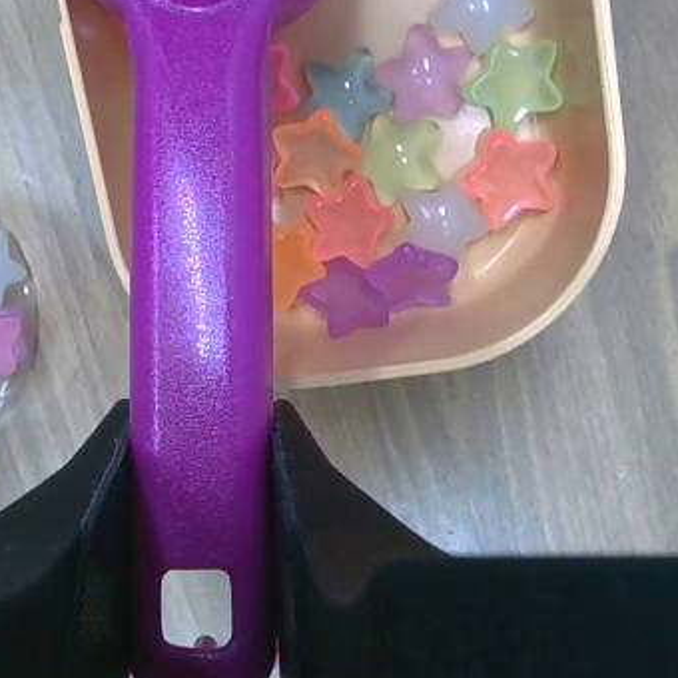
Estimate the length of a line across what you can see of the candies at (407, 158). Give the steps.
Physical size ≈ 1.6 cm
Edges: (363, 160), (435, 157)
Size in pixels = √((435 - 363)² + (160 - 157)²) = 72 px
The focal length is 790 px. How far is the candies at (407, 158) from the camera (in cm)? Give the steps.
Distance from the camera = focal length × physical size / size in pixels = 790 × 1.6 / 72 = 17.6 cm
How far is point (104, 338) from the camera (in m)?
0.223
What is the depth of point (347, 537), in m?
0.085
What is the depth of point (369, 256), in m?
0.182
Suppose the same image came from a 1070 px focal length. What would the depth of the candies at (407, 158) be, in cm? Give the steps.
Distance from the camera = focal length × physical size / size in pixels = 1070 × 1.6 / 72 = 23.8 cm
